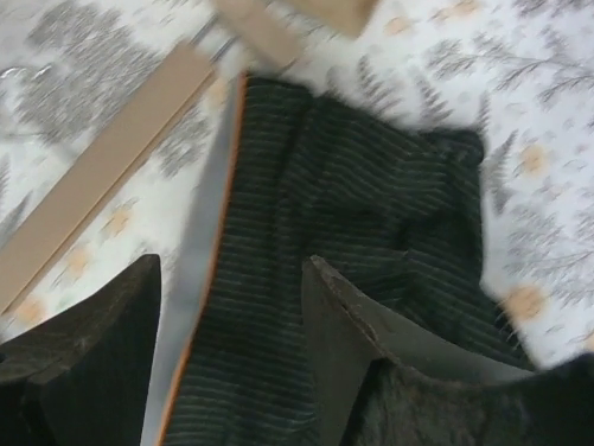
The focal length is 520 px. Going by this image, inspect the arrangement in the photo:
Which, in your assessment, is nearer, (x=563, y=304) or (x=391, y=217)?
(x=391, y=217)

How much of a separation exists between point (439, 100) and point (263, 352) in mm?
176

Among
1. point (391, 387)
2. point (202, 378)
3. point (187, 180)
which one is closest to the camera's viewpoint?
point (391, 387)

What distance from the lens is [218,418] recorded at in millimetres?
269

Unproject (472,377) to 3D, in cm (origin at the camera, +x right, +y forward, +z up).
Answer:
(2.2, 6.9, -2.0)

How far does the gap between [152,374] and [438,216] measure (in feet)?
0.606

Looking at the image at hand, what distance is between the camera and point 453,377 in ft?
0.221

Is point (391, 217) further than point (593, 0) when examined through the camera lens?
No

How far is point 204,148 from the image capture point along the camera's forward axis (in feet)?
0.986

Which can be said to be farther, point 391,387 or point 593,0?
point 593,0

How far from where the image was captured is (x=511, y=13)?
0.311 meters

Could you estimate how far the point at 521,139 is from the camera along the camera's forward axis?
0.311m

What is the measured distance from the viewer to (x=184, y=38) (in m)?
0.300

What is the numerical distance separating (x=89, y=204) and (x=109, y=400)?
0.704 feet

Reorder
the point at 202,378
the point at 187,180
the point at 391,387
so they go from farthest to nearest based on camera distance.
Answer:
1. the point at 187,180
2. the point at 202,378
3. the point at 391,387

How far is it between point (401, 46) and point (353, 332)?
255 mm

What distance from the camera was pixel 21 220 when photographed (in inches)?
11.56

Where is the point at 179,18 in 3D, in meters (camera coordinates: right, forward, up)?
(-0.071, 0.300, 0.124)

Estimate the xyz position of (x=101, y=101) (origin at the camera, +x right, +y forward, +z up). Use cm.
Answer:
(-11.9, 29.7, 7.4)

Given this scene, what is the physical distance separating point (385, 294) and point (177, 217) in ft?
0.412

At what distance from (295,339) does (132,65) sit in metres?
0.187

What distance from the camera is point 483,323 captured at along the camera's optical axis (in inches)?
10.66

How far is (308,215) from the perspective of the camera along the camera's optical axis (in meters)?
0.287
